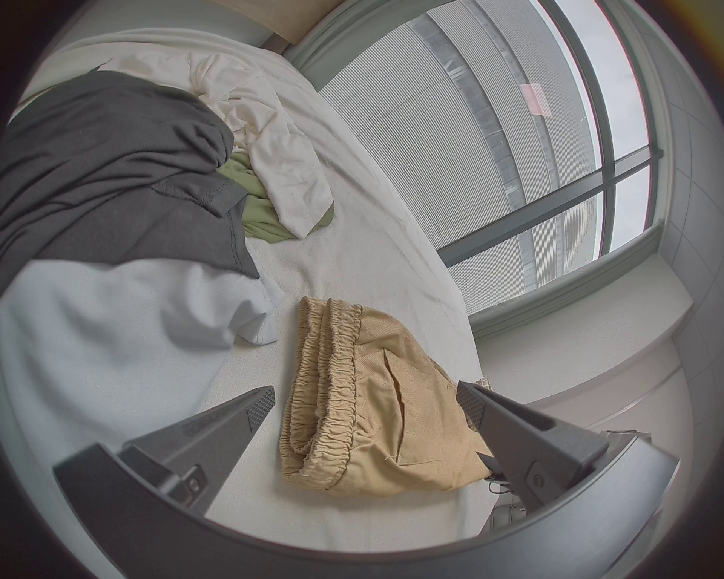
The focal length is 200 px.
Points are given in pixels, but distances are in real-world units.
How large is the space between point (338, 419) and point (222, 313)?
101 mm

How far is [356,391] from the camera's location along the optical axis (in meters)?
0.142

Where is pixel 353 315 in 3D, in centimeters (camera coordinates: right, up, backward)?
(-0.7, -2.4, -17.9)

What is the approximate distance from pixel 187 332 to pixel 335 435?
112mm

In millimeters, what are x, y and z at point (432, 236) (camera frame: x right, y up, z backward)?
(525, 395, -1365)

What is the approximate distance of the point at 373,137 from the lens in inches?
36.36

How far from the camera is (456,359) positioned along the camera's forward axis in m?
0.580

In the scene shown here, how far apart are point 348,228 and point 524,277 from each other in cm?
190.4

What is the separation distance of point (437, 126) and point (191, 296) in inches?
50.59

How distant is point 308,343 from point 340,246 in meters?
0.170

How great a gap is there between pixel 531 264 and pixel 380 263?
175.9 cm

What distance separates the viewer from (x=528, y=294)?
142.5 centimetres

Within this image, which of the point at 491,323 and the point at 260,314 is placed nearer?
the point at 260,314

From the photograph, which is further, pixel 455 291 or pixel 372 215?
pixel 455 291

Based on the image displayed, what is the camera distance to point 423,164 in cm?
101.2

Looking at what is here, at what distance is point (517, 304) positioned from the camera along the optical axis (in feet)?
4.793

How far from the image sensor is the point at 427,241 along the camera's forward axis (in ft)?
3.706

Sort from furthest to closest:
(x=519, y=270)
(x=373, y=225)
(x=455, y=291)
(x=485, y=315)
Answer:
(x=485, y=315), (x=519, y=270), (x=455, y=291), (x=373, y=225)

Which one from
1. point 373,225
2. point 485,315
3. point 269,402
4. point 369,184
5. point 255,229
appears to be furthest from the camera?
point 485,315

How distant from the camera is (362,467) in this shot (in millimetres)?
108

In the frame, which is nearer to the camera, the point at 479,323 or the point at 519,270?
the point at 519,270

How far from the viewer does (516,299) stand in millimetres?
1476

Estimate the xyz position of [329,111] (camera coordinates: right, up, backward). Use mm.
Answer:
(-134, 749, -635)
